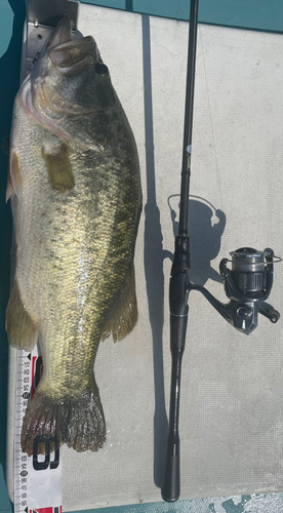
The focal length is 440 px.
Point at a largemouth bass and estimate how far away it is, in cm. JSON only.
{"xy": [71, 234], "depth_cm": 61.4}
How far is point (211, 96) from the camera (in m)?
0.844
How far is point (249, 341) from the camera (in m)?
0.832
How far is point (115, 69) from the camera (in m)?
0.806
